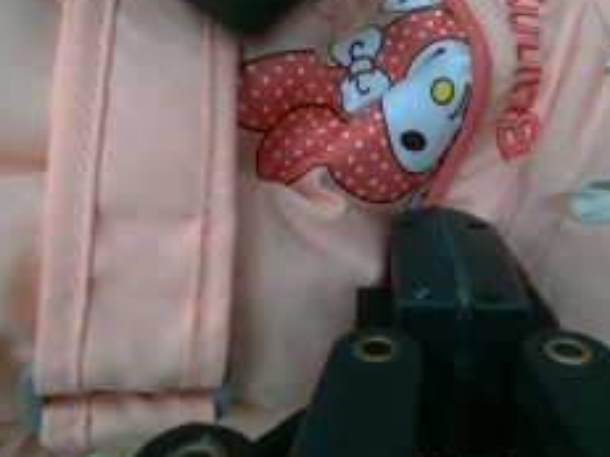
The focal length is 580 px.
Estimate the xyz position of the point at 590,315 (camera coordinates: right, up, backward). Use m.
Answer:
(0.049, -0.015, -0.094)

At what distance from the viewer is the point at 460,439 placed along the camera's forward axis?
3.04 inches

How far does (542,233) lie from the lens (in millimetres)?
100

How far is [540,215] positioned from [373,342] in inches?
1.80

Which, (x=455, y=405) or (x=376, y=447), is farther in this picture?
(x=455, y=405)

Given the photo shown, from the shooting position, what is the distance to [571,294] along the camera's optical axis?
0.10 m

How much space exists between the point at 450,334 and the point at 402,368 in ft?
0.04

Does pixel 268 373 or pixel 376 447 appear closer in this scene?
pixel 376 447

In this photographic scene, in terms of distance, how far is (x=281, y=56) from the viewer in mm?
104

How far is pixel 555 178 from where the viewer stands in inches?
3.72

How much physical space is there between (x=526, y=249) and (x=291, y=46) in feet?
0.19

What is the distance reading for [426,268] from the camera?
3.24 inches

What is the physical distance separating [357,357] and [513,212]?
47mm

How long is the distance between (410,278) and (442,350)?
0.036ft

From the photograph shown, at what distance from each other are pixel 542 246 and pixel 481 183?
1.8 centimetres

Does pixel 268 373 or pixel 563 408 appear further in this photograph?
pixel 268 373

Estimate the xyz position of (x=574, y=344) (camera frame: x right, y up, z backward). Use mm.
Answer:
(34, -15, -69)

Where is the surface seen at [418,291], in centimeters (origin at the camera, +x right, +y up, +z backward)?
(1.6, -0.9, -7.7)

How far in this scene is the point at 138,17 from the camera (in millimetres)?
90

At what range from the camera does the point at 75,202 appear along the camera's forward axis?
7.6 cm

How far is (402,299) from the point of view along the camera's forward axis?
0.250 feet
